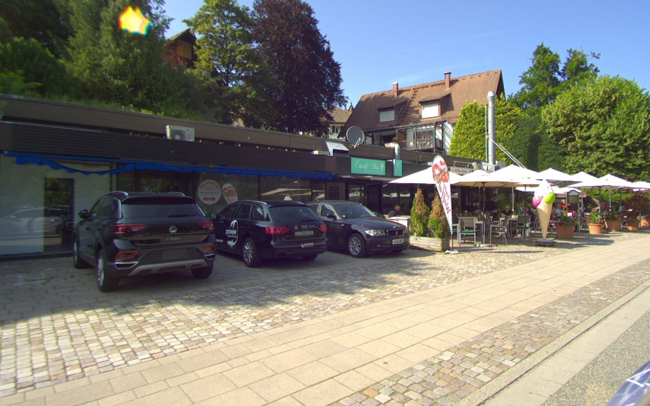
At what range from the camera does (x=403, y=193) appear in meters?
21.2

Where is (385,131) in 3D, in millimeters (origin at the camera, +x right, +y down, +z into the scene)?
(7083, -8040, 43866)

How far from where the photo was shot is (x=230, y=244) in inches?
356

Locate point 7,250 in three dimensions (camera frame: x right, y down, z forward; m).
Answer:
(-8.10, 1.15, 9.91)

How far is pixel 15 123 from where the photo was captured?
9.98m

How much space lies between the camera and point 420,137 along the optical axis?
41.8m

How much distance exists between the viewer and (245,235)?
8.63m

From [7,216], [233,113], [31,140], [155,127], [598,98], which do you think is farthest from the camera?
[233,113]

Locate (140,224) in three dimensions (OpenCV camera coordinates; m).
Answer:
(-2.83, 0.32, 5.90)

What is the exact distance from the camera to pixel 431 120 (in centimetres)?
4058

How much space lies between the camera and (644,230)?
16.4 m

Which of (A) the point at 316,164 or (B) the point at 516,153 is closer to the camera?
(A) the point at 316,164

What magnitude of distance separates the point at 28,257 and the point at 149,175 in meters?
3.77

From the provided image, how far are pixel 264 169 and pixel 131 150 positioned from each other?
13.1ft

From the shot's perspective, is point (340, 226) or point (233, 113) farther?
point (233, 113)

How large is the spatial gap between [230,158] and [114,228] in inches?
249

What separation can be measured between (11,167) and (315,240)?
824cm

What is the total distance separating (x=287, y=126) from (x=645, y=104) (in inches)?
1204

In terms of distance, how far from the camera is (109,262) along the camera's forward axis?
577 centimetres

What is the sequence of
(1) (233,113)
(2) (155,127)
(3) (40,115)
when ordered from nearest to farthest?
(3) (40,115)
(2) (155,127)
(1) (233,113)

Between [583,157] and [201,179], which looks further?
[583,157]

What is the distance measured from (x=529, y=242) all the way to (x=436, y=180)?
16.6 ft

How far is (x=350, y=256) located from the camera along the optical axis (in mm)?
9789
